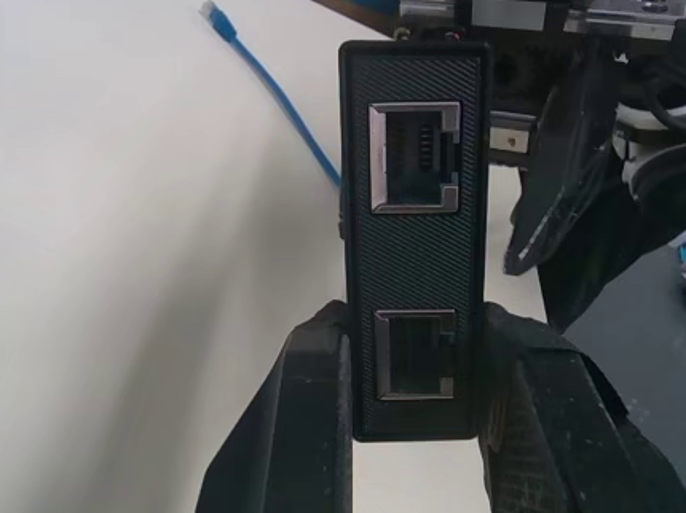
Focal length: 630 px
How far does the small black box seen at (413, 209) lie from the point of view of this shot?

3.6 in.

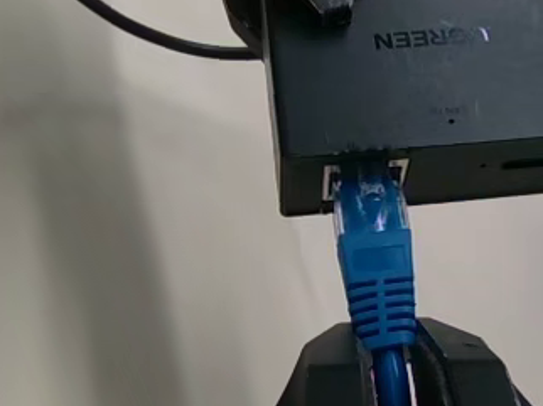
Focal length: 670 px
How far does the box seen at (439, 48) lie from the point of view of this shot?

4.7 in.

